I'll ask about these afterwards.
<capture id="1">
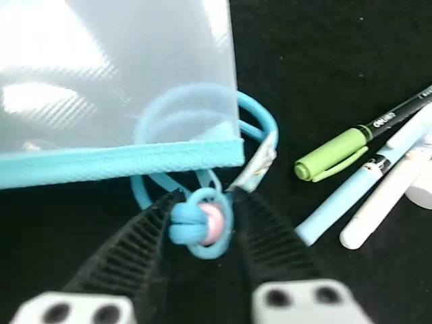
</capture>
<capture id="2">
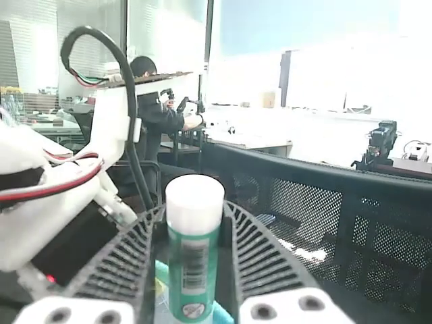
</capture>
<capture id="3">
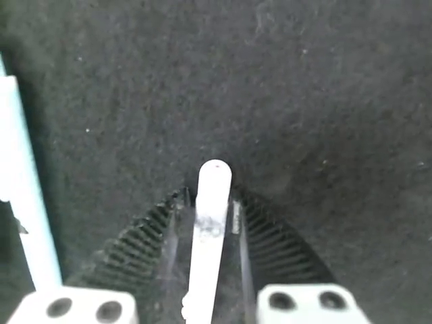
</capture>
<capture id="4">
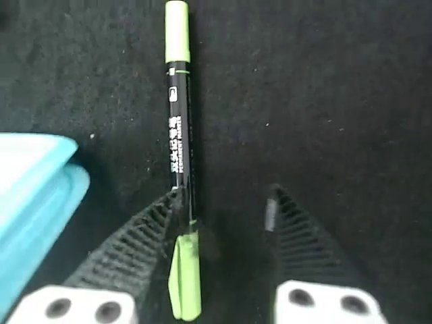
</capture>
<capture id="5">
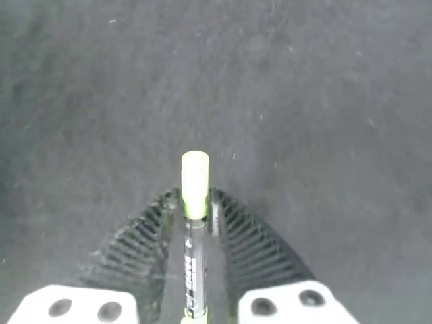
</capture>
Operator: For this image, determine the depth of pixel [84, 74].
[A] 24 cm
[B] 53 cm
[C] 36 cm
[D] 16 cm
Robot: [D]
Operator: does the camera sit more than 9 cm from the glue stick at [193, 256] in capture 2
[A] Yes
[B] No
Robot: [A]
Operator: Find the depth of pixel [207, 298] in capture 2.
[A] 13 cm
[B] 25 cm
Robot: [A]
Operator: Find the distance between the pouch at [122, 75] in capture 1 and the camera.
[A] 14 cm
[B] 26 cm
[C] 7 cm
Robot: [A]
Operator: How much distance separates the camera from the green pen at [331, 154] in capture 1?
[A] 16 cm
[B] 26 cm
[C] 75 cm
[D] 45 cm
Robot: [A]
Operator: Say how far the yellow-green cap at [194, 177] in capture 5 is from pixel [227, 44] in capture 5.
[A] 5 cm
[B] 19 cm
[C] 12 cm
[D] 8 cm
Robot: [D]
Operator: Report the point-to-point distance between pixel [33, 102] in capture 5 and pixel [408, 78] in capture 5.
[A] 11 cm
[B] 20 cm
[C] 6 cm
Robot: [B]
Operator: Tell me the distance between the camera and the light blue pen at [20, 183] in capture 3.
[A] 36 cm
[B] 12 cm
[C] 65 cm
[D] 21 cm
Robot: [B]
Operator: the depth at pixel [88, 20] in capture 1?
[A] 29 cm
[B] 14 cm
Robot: [B]
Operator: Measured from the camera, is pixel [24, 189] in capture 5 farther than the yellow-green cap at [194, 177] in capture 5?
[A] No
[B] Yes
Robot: [B]
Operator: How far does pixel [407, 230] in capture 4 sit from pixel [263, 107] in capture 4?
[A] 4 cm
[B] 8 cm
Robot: [B]
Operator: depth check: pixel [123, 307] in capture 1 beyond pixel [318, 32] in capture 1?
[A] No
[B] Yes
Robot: [A]
